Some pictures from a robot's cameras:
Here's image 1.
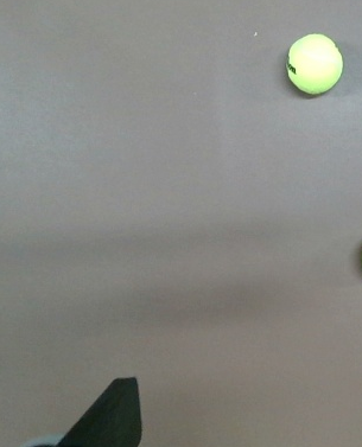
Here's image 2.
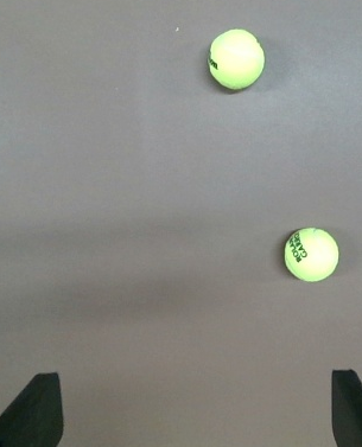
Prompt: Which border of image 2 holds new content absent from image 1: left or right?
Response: Right

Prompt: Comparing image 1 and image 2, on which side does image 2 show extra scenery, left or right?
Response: Right

